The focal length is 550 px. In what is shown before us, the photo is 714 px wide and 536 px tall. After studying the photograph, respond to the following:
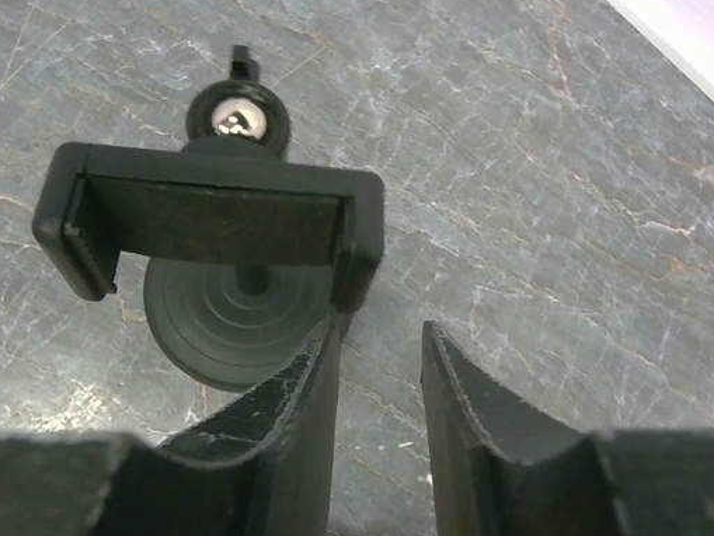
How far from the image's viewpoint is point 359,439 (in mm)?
293

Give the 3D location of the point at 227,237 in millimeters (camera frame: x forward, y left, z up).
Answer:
(136, 31, 7)

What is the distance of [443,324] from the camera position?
1.042ft

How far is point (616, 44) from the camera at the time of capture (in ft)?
1.32

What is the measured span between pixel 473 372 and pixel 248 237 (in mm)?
64

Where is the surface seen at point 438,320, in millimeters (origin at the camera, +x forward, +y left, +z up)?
(318, -48, -31)

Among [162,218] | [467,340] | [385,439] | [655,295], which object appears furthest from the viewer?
[655,295]

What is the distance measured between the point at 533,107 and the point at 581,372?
182 mm

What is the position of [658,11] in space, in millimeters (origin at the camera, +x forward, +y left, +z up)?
(412, -237, 202)

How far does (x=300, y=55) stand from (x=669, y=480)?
0.36m

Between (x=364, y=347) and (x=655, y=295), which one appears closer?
(x=364, y=347)

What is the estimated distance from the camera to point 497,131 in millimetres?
363

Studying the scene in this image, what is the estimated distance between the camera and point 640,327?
1.095 ft

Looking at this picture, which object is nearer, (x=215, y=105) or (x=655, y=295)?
(x=215, y=105)

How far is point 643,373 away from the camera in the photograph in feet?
1.07

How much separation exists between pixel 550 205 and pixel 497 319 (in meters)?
0.09

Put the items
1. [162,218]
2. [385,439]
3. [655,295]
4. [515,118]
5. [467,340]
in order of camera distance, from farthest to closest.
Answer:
1. [515,118]
2. [655,295]
3. [467,340]
4. [385,439]
5. [162,218]

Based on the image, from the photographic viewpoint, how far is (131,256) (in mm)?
306

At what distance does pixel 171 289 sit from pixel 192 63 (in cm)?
15.0

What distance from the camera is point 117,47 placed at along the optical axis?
0.34 metres

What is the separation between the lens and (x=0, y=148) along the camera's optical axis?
31.4cm

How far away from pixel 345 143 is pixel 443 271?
0.10 meters

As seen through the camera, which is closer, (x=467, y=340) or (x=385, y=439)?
(x=385, y=439)
